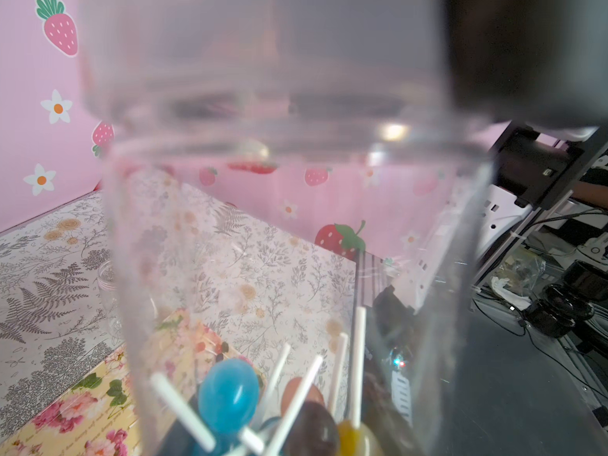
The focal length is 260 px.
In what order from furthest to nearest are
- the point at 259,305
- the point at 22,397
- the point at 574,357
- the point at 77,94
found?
the point at 574,357 > the point at 77,94 > the point at 259,305 > the point at 22,397

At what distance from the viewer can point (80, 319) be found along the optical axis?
0.398 meters

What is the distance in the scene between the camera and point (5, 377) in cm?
31.4

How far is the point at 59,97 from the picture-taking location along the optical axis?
0.532 metres

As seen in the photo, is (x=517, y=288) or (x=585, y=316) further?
(x=517, y=288)

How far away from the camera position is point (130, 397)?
336 mm

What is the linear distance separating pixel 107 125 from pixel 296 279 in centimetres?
60.4

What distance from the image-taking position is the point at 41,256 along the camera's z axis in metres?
0.466

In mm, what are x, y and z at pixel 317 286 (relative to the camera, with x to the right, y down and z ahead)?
(28, 126, 590)

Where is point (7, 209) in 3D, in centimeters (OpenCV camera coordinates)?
(-59.6, -3.5, 49.7)

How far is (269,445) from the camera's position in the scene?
0.212 ft

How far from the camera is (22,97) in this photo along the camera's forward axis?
0.473 m

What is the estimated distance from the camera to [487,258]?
0.376 meters

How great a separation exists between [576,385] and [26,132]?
1.251m

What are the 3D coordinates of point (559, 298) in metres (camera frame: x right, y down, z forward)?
(0.637, 0.167, 0.679)

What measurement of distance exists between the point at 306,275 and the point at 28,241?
56.2 centimetres

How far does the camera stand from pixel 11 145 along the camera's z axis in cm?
47.8

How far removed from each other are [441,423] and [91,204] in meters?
0.846

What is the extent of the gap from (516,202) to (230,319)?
1.468 ft

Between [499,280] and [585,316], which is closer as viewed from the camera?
[585,316]

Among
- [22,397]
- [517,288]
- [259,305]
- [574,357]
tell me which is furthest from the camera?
[517,288]

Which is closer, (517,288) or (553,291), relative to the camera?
(553,291)

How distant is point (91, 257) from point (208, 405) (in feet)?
1.863
